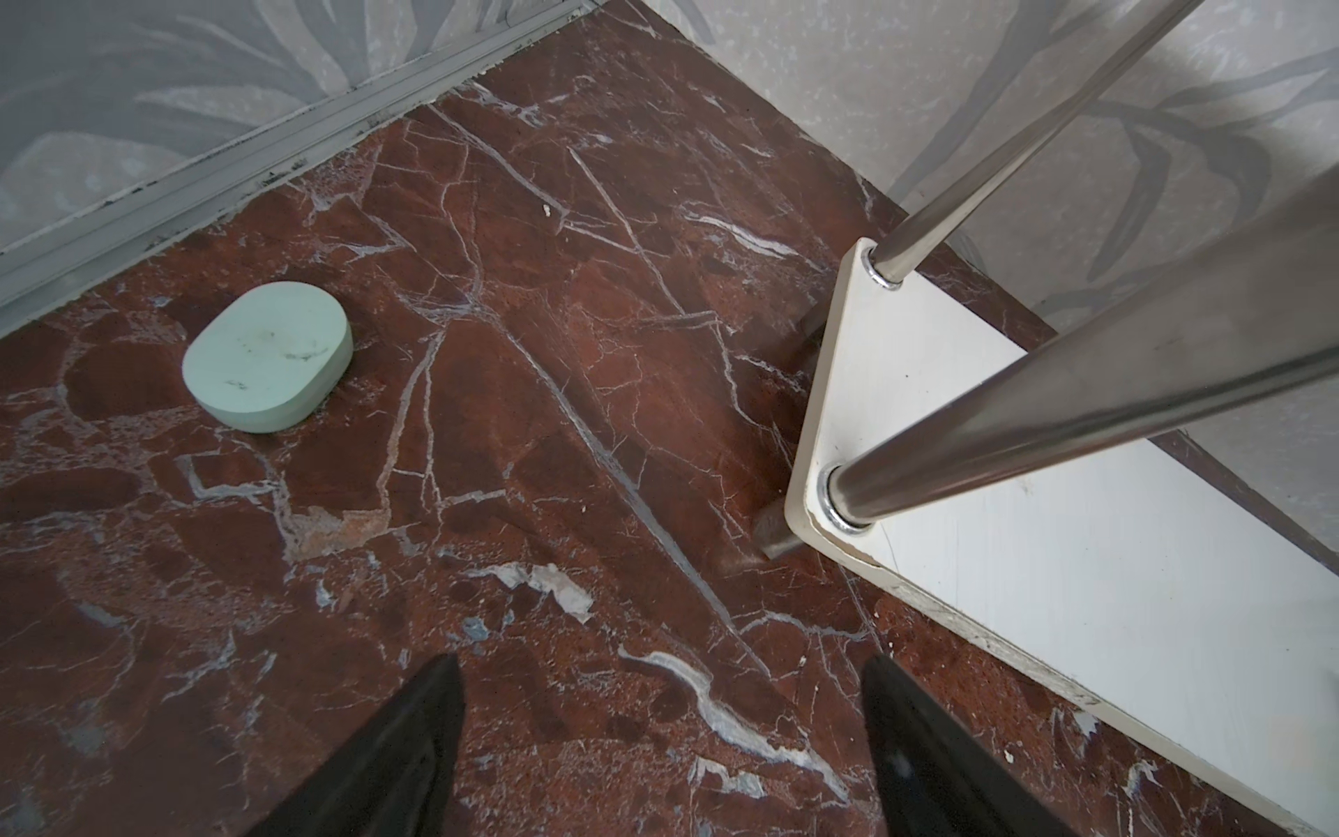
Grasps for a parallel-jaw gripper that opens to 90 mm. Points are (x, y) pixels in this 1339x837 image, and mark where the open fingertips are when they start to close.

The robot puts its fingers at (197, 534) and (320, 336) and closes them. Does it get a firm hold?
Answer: No

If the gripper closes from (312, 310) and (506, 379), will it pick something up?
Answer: No

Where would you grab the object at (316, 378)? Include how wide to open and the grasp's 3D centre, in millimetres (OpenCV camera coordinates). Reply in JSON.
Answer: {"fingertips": [[213, 464], [328, 289]], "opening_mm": 85, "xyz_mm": [-164, -19, 197]}

